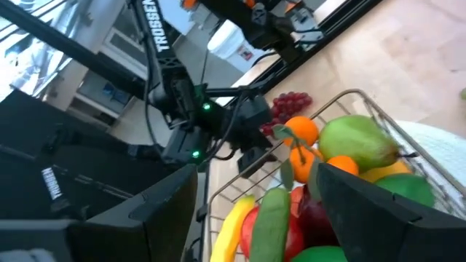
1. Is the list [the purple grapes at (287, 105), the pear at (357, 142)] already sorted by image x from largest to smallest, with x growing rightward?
No
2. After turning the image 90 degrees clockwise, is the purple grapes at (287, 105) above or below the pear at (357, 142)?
Above
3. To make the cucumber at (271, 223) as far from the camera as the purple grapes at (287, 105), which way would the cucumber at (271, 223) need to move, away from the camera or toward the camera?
Away from the camera
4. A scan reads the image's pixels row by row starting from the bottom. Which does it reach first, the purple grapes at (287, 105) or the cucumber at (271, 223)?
The cucumber
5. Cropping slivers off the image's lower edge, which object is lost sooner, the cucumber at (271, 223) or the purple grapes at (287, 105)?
The cucumber
